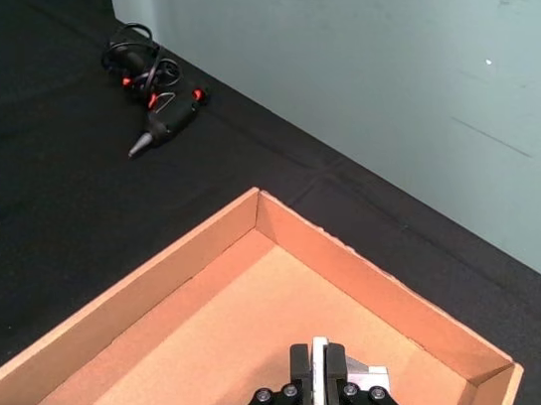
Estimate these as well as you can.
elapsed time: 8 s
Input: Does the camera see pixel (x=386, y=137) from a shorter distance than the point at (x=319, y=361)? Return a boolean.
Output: False
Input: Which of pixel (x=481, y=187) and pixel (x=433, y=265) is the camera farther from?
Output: pixel (x=481, y=187)
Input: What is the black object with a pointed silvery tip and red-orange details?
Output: It looks like a glue gun.
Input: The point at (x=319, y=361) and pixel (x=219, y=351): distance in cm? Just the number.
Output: 10.3
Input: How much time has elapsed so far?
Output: 8 seconds have elapsed.
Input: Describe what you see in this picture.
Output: An open cardboard box sits on a black cloth near a pale grey-blue wall, with a black glue gun and its coiled cord lying behind it and gripper fingers at the bottom edge.
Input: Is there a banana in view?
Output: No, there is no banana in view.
